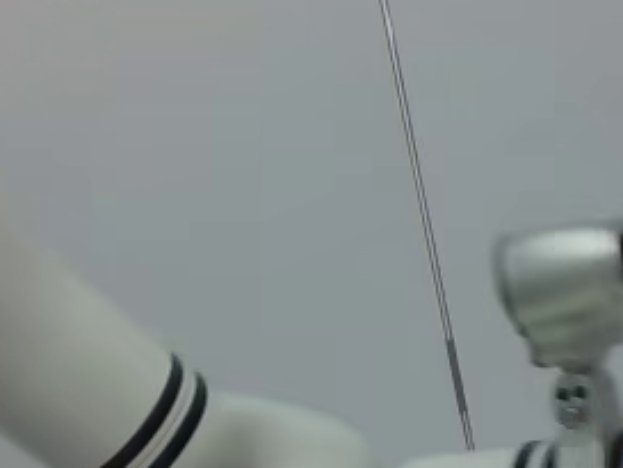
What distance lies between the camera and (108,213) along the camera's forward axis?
2.704ft

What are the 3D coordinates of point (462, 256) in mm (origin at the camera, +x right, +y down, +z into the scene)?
(90, 13, 820)

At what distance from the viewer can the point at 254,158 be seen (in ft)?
2.71

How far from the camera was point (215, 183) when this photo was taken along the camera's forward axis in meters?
0.82

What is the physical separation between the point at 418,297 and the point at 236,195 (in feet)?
0.41

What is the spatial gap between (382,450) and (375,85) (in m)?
0.22

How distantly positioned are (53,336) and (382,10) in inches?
15.53

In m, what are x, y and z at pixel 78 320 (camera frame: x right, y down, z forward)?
(-0.084, 0.032, 0.510)

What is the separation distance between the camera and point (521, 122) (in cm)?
82.4

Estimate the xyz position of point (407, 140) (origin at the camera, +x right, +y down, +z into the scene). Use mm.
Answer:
(57, -56, 825)

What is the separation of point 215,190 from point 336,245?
7.8 centimetres

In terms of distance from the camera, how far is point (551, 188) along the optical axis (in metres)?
0.82

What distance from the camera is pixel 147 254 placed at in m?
0.82

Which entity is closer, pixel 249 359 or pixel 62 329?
pixel 62 329

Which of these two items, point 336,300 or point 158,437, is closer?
point 158,437

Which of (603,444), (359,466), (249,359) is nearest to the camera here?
(603,444)

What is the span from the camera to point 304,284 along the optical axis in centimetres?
82.0

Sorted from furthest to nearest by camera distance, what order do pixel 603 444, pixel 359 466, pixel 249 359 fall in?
1. pixel 249 359
2. pixel 359 466
3. pixel 603 444

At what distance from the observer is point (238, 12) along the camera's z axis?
2.728 ft

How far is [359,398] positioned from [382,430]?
0.92 inches

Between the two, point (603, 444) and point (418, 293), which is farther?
point (418, 293)

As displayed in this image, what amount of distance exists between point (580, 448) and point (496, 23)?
0.39 m

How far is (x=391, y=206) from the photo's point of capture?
822 mm
